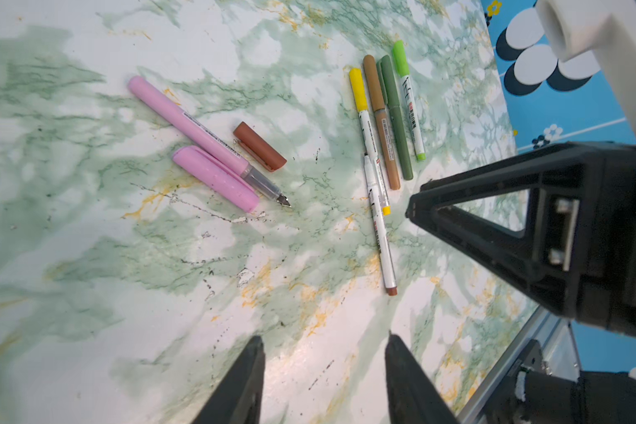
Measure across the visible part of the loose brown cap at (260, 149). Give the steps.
True size ≈ 4.1 cm
Edge pixels: (236, 127), (280, 168)
Apparent size = √((280 − 236)² + (168 − 127)²) = 60 px
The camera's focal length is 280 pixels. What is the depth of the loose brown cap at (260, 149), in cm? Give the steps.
Depth = focal length × true size ÷ apparent size = 280 × 4.1 ÷ 60 = 19.1 cm
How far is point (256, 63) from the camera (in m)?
0.22
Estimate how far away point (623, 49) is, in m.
0.11
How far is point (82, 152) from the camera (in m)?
0.15
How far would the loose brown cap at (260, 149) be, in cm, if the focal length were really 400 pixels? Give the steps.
Depth = focal length × true size ÷ apparent size = 400 × 4.1 ÷ 60 = 27.3 cm
